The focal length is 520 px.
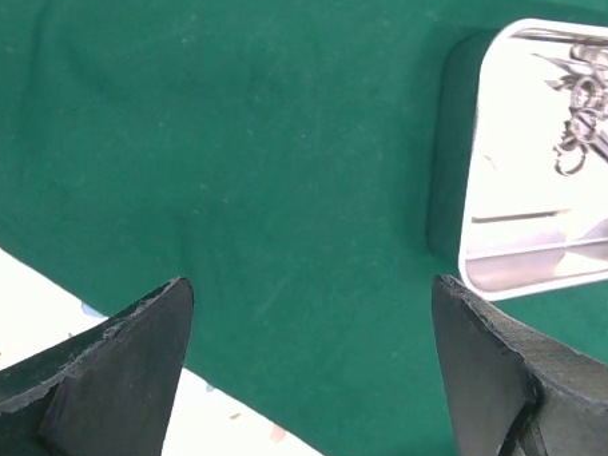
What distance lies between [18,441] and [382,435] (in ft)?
1.08

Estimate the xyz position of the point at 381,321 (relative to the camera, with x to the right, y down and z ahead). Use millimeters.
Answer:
(50, 59, 334)

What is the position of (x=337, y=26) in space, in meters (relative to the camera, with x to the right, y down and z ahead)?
(0.017, -0.104, 0.263)

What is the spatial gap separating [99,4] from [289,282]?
6.65 inches

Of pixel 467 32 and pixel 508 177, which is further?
pixel 508 177

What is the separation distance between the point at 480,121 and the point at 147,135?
165 mm

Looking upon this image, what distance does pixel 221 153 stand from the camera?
10.39 inches

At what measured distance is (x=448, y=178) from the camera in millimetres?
298

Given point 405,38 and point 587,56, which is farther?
point 587,56

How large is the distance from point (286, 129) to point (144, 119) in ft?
0.23

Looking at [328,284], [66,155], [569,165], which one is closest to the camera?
[66,155]

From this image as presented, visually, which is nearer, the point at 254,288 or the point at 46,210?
the point at 46,210

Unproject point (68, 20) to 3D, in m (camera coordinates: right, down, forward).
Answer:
(-0.100, -0.089, 0.223)

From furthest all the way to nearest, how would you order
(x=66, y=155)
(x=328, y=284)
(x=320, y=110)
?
(x=328, y=284), (x=320, y=110), (x=66, y=155)

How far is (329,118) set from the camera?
0.28m

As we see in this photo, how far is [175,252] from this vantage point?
0.27 m

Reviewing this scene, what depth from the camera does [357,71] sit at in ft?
0.90

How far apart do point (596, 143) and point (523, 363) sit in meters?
0.32

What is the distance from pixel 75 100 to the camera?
0.23 m

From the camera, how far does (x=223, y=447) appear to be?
0.32 meters

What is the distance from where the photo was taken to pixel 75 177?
0.24 m

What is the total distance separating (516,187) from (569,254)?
8.1cm

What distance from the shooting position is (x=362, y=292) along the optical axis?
1.055 ft
